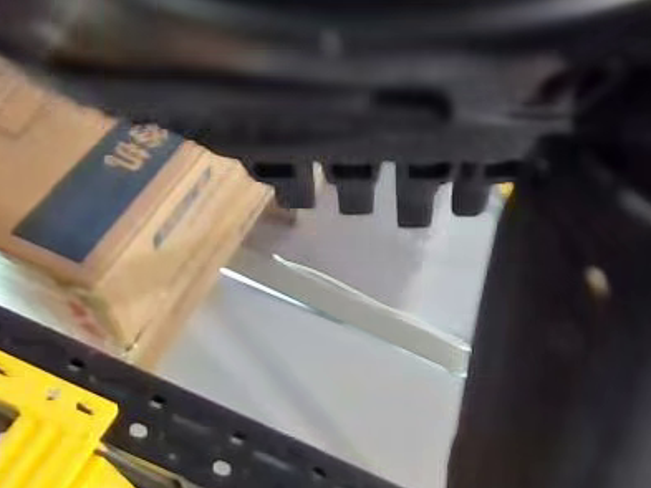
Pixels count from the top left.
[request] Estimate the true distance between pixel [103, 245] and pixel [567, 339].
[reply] 50.7 cm
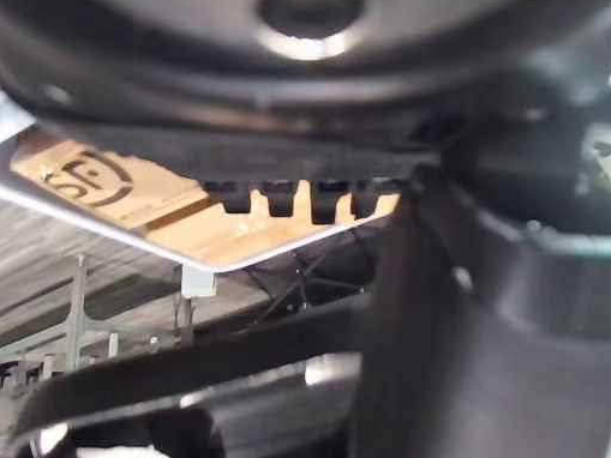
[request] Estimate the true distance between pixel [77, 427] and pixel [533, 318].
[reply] 8.6 cm
